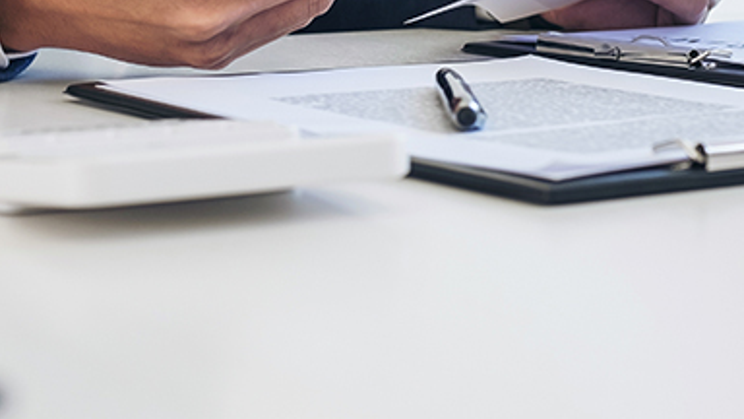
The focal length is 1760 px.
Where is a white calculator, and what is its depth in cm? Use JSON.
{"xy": [138, 165], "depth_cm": 52.7}
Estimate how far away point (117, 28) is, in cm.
81.8
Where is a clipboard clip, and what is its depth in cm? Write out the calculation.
Position in the image: (630, 51)
Edges: (535, 43), (729, 59)
Span in the image = √((729 - 535)² + (59 - 43)²) = 195 px
True span ≈ 9.5 cm
Distance = focal length · true span / span in the image = 1760 · 9.5 / 195 = 85.7 cm
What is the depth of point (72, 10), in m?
0.810
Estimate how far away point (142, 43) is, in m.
0.819
